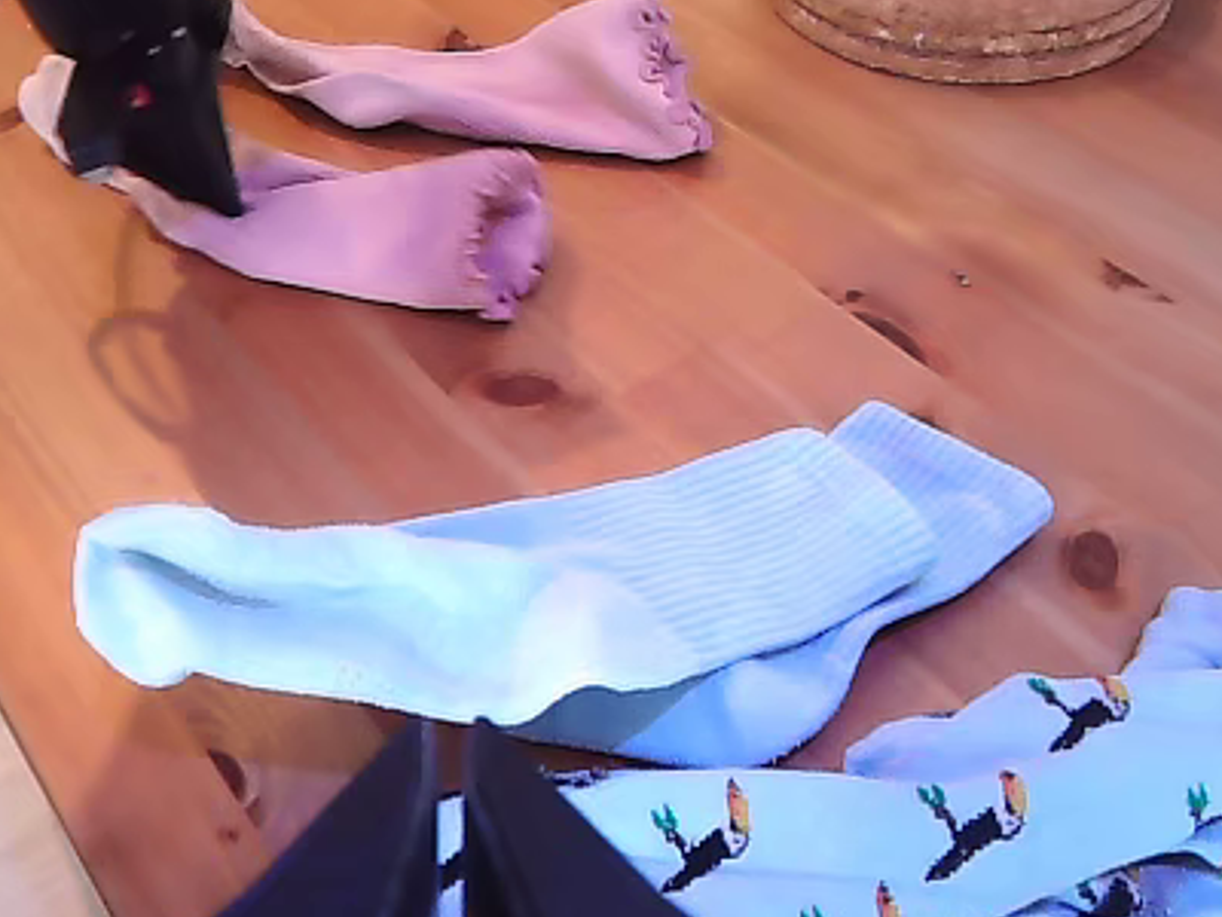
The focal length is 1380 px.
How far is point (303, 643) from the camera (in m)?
0.336
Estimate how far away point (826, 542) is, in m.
0.398
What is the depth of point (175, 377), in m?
0.497
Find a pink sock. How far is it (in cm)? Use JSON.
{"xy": [594, 81], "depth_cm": 56.5}
